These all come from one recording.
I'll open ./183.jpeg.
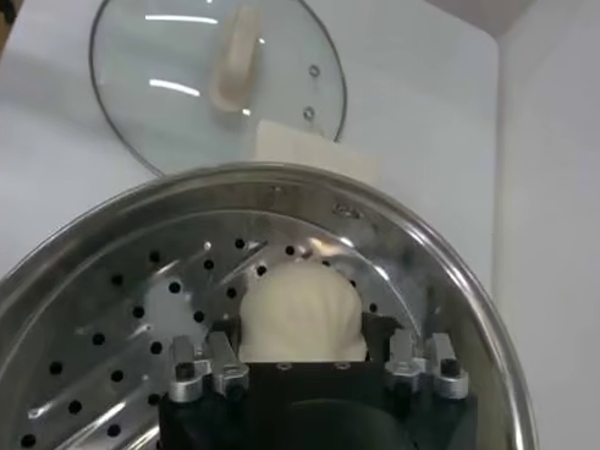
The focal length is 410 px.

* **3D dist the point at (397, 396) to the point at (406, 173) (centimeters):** 38.1
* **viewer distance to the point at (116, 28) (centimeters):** 41.3
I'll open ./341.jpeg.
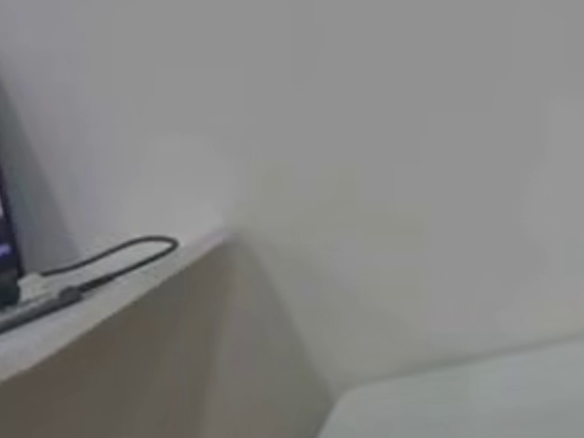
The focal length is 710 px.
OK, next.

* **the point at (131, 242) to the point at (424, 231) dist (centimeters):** 30.1
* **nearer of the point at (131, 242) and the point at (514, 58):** point at (514, 58)
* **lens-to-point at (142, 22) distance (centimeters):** 78.1
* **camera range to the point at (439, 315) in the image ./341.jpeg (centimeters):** 71.7
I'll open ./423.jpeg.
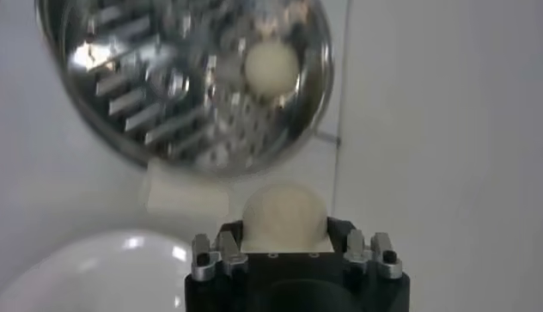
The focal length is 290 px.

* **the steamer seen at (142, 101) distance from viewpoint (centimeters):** 31.5
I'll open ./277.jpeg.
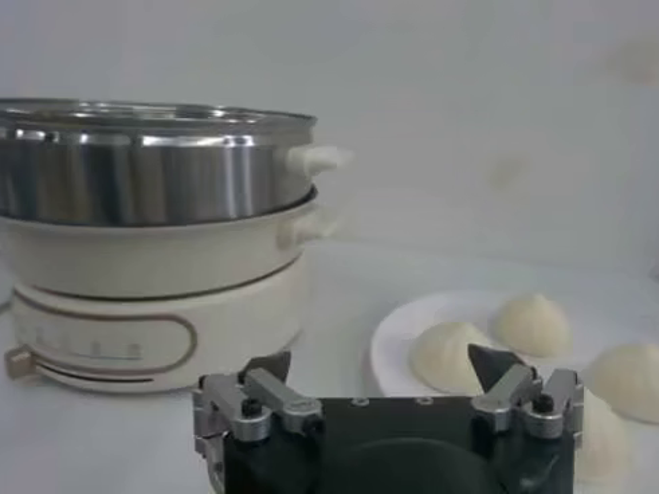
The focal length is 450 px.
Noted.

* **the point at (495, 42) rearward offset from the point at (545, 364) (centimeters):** 19.9
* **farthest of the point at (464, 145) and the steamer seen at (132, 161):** point at (464, 145)
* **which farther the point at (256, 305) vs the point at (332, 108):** point at (332, 108)
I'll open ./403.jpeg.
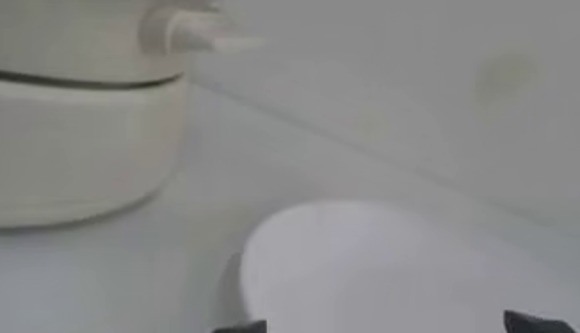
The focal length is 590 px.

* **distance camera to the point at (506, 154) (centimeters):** 66.3
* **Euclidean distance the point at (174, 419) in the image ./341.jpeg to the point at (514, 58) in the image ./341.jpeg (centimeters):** 56.1
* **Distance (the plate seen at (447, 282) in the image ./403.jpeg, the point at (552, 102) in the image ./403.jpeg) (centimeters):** 31.2
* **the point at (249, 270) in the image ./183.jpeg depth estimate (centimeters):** 25.8
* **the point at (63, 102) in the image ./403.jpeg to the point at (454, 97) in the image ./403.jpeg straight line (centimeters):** 46.3
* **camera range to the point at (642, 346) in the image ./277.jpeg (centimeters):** 37.1
